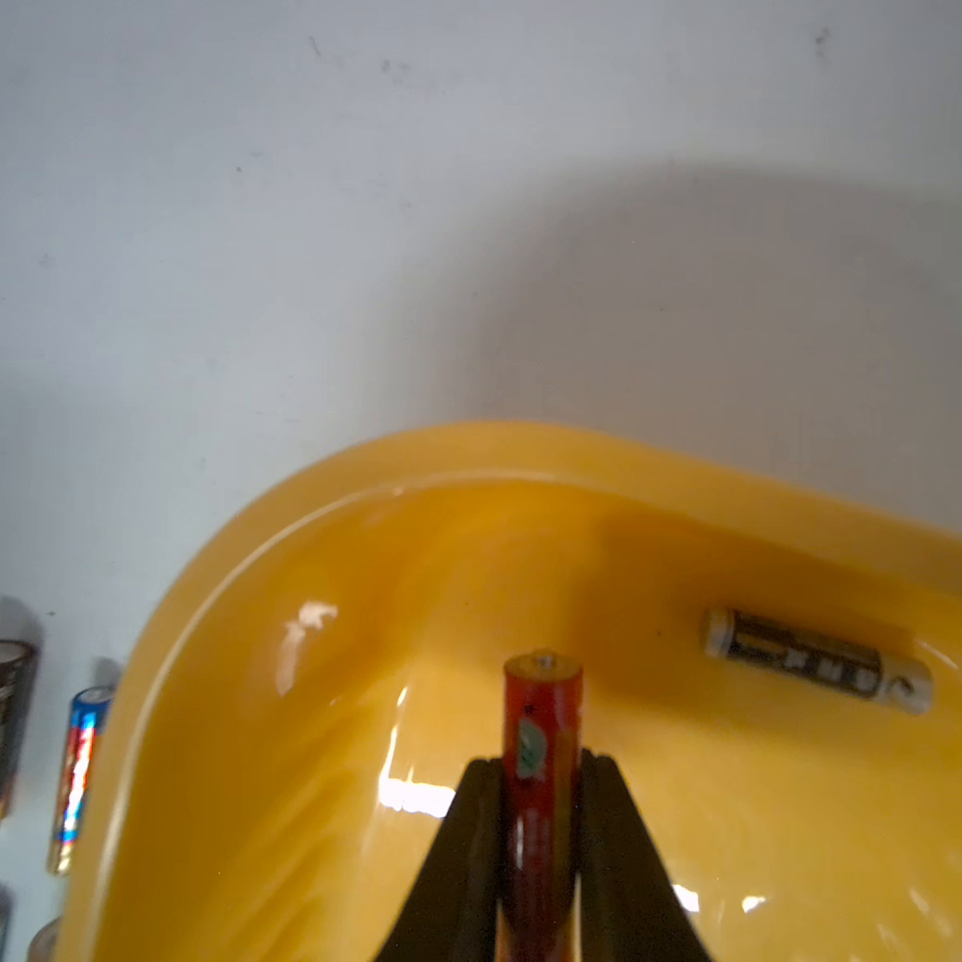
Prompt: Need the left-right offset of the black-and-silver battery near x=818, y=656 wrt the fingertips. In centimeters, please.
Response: From here, 5.5 cm to the right.

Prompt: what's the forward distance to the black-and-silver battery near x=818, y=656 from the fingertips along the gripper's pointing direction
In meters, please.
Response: Estimated 0.017 m.

